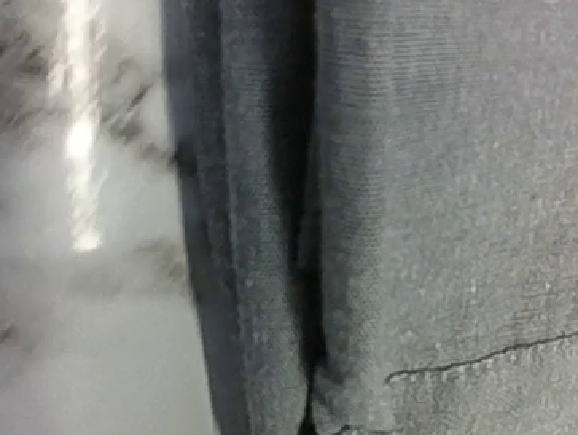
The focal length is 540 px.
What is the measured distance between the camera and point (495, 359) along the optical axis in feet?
0.337

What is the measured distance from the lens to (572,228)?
4.16 inches

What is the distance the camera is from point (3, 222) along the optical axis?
0.186 feet

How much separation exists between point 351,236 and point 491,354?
50mm

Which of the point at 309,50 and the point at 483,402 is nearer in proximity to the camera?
the point at 309,50

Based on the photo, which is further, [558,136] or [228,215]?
[558,136]

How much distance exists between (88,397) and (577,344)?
0.115 meters

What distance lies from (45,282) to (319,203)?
38 mm

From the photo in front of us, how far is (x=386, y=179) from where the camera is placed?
0.248 feet

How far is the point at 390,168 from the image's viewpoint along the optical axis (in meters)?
0.076

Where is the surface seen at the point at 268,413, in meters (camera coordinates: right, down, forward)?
(-0.003, 0.029, 0.077)

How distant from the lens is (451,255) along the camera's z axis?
88mm

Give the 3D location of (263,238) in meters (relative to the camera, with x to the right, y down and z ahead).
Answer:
(-0.003, 0.003, 0.071)

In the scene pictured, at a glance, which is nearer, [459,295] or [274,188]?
[274,188]

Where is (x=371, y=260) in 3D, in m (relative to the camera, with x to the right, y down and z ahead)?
(0.012, 0.006, 0.076)

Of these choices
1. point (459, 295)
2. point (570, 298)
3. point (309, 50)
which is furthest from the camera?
point (570, 298)

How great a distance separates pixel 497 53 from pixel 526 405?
0.271ft

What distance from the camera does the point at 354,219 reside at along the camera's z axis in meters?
0.073

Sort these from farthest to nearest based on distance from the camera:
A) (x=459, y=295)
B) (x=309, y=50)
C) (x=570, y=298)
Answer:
(x=570, y=298), (x=459, y=295), (x=309, y=50)

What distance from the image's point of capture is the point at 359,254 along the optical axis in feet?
0.244

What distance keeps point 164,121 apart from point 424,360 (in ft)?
0.200

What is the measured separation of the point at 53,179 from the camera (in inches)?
2.31

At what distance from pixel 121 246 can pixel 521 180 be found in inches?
2.76
